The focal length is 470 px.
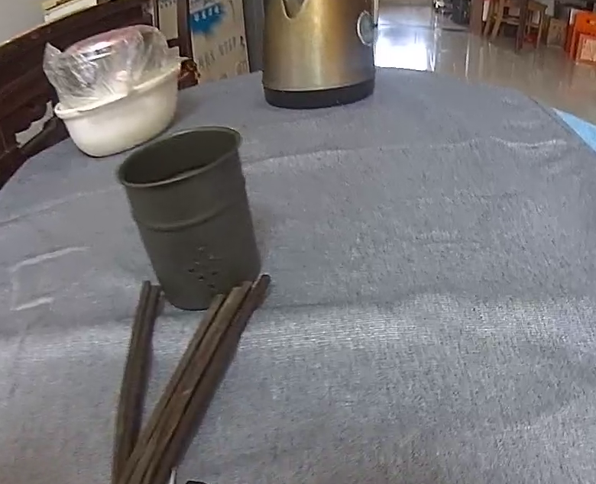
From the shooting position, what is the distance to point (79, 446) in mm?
224

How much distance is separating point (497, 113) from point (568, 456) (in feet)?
1.394

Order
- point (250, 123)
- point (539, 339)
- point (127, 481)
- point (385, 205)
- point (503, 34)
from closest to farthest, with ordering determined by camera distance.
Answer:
point (127, 481) → point (539, 339) → point (385, 205) → point (250, 123) → point (503, 34)

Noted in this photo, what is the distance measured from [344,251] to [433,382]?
124mm

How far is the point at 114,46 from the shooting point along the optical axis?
20.43 inches

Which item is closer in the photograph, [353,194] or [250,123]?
[353,194]

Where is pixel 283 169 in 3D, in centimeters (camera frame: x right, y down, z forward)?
(-1.6, -6.8, 44.1)

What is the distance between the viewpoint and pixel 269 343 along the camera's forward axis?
10.58 inches

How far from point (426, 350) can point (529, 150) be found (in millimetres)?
287

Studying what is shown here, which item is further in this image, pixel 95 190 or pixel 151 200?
pixel 95 190

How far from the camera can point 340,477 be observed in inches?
7.67

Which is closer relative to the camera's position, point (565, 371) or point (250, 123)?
point (565, 371)

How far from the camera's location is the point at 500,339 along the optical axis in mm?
244

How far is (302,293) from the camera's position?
29.9 centimetres

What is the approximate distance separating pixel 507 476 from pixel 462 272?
0.470 feet

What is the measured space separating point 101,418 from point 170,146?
0.561ft

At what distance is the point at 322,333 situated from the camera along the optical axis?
0.268 m

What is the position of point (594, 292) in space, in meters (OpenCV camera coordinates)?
(0.195, 0.027, 0.265)

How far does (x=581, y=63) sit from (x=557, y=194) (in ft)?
12.074

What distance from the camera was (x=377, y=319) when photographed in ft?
0.885

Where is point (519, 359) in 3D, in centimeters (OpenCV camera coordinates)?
(12.2, 6.3, 23.2)

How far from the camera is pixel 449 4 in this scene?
4.180m

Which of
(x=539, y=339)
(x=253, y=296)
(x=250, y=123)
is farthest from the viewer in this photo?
(x=250, y=123)
